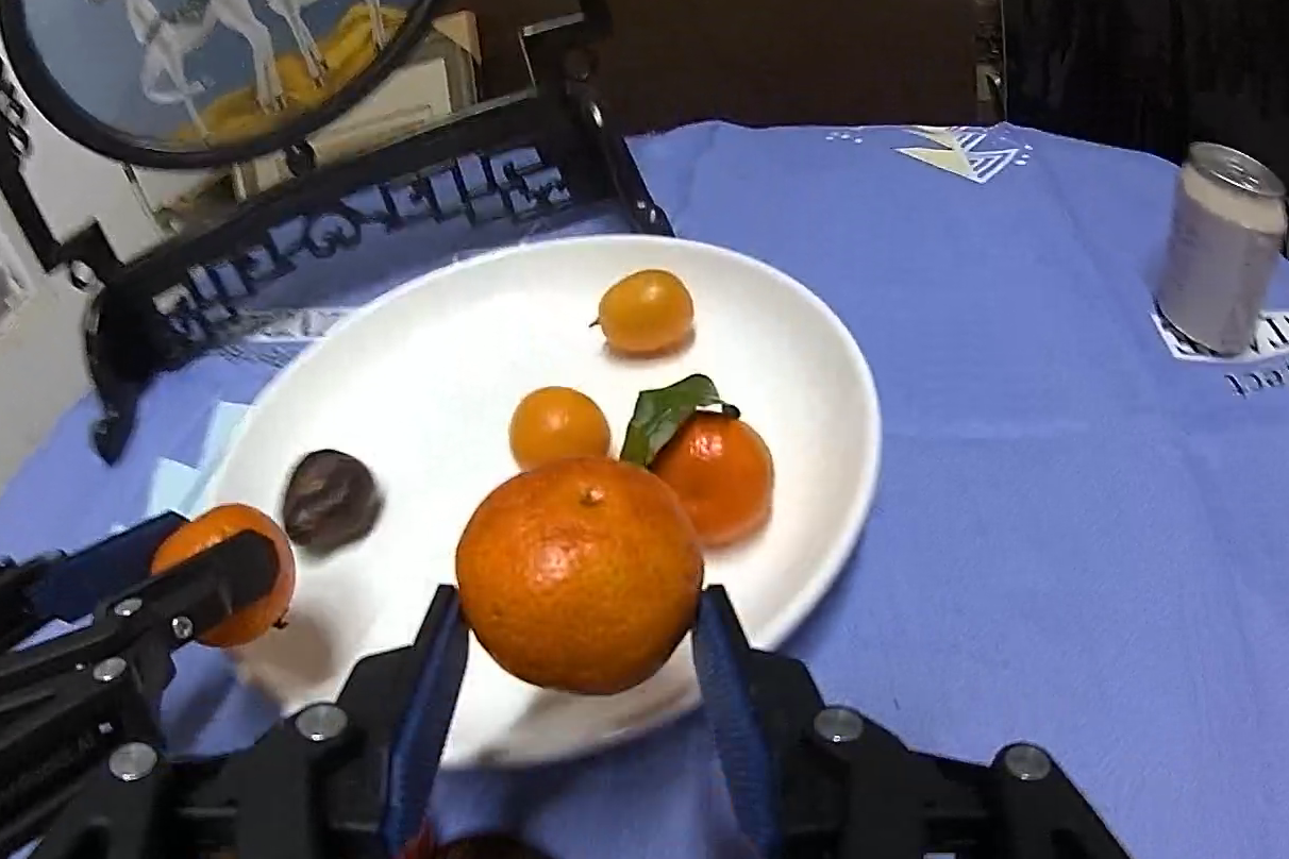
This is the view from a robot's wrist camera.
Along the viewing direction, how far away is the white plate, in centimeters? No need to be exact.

~30 centimeters

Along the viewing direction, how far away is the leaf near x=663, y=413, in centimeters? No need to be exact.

~19 centimeters

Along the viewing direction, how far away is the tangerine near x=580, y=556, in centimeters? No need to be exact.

~10 centimeters

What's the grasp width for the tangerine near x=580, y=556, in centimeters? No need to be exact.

~4 centimeters

